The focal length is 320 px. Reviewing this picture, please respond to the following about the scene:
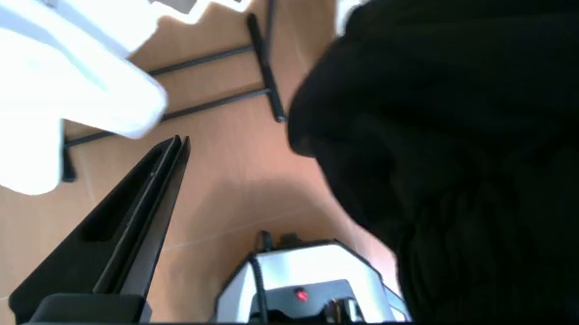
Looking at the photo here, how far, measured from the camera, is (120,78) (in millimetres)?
571

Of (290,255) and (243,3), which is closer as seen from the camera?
(290,255)

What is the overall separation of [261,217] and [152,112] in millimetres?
527

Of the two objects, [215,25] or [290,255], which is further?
[215,25]

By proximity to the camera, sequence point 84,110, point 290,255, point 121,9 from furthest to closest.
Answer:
point 290,255 > point 121,9 > point 84,110

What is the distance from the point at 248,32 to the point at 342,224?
2.501 feet

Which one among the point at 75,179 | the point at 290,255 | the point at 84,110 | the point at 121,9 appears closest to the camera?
the point at 84,110

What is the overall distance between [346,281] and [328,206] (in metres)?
0.29

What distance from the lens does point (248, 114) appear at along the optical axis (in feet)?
3.69

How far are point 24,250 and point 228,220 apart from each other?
0.67 meters

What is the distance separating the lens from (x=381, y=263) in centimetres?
114.8

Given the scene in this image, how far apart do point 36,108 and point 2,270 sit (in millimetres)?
1040

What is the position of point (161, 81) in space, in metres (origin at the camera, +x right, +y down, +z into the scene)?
(-0.444, -0.280, 1.091)

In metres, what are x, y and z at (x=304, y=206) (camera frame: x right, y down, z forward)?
(0.050, 0.152, 1.130)

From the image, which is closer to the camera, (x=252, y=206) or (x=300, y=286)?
(x=300, y=286)

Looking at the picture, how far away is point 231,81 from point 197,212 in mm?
471

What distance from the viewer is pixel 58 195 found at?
41.32 inches

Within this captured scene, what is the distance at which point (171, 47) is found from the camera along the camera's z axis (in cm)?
110.7

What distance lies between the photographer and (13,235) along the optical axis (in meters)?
1.02

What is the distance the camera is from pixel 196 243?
1083 mm

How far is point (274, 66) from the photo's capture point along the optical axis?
3.760 feet

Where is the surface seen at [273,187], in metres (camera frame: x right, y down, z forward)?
(-0.056, 0.086, 1.122)

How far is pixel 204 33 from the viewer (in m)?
1.12
